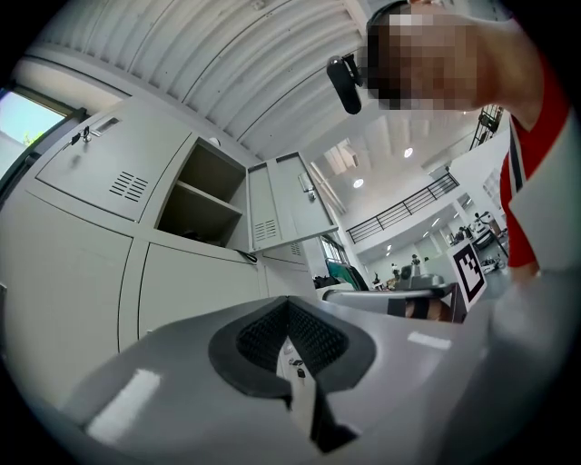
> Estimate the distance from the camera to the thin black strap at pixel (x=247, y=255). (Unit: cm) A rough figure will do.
34 centimeters
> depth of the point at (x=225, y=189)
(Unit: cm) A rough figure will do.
62 centimeters
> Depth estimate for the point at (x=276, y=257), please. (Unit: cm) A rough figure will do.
46 centimeters
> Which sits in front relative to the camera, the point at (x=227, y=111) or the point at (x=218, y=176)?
The point at (x=218, y=176)
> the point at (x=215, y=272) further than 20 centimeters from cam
Yes
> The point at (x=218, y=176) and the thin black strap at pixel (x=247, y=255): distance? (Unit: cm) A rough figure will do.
43 centimeters
